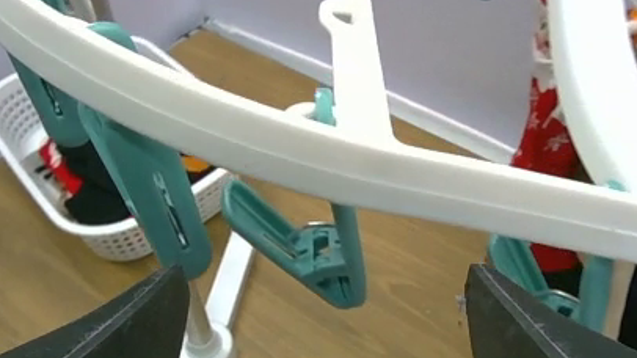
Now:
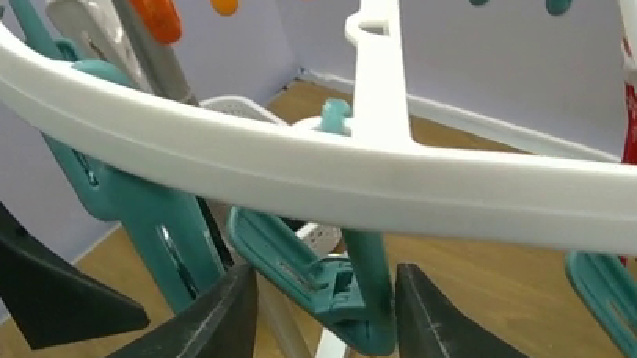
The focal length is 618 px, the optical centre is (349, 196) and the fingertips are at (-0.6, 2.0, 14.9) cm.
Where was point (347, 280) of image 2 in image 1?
[323, 244]
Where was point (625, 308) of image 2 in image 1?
[527, 285]
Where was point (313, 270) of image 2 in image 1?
[292, 239]
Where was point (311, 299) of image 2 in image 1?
[295, 263]
